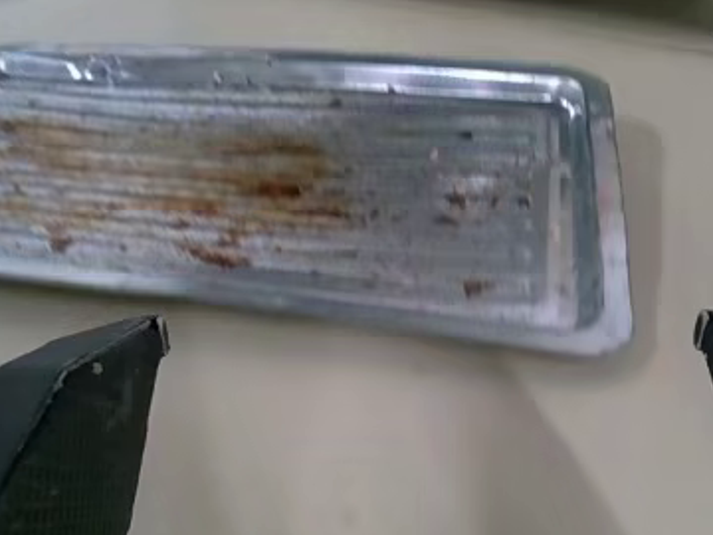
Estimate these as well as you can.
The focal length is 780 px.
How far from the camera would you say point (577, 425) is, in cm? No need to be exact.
15 cm

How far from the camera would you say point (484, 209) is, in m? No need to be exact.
0.22 m

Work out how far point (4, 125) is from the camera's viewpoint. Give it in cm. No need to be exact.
27 cm

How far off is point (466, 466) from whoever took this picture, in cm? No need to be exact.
14 cm

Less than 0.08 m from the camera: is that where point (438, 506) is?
No

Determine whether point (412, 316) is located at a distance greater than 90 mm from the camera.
Yes

